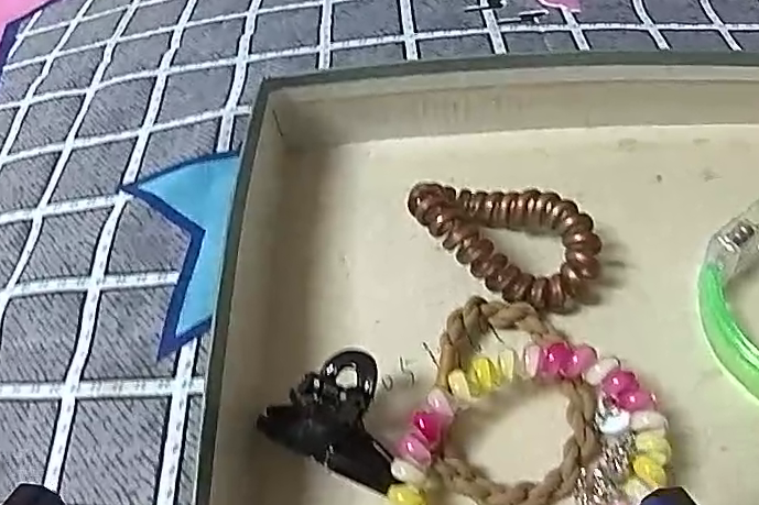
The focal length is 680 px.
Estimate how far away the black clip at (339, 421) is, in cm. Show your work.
Actual size ≈ 3.0 cm
Edges: (319, 462), (371, 358)
Size in pixels = √((371 - 319)² + (462 - 358)²) = 116 px
Distance from the camera = focal length × actual size / size in pixels = 680 × 3.0 / 116 = 17.6 cm
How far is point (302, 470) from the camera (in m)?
0.176
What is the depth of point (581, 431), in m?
0.165
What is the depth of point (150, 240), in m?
0.241
